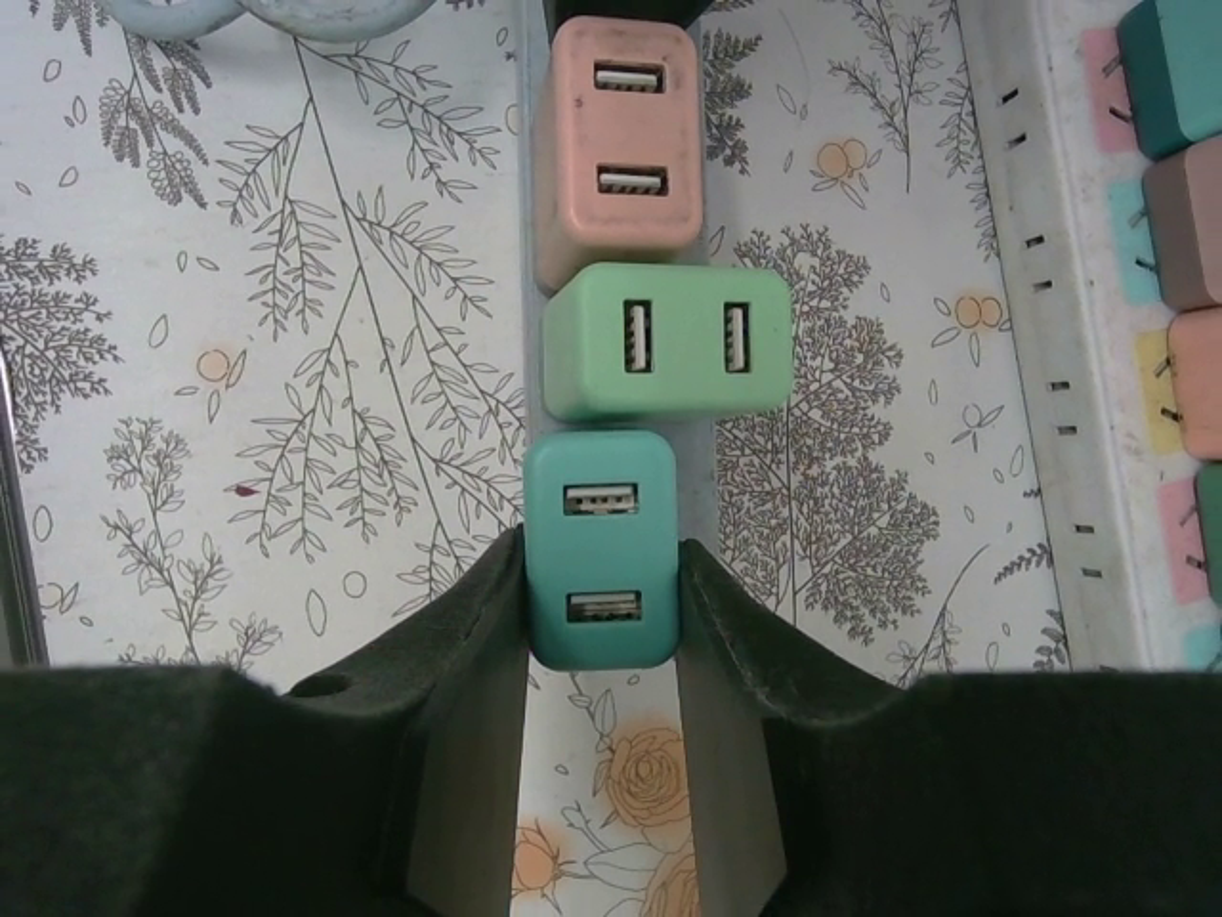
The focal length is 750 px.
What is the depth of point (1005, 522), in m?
0.229
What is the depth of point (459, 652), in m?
0.087
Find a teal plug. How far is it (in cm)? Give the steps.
Pixel: (600, 488)
Edges: (598, 433), (605, 669)
Size in pixels = √((605 − 598)² + (669 − 433)²) = 236 px
True size ≈ 3.9 cm
Distance = focal length × true size ÷ size in pixels = 750 × 3.9 ÷ 236 = 12.4 cm
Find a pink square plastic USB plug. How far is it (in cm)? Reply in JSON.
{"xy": [617, 125], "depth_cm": 12.8}
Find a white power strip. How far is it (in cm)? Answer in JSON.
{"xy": [1131, 616], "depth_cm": 20.5}
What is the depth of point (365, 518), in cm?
18.7
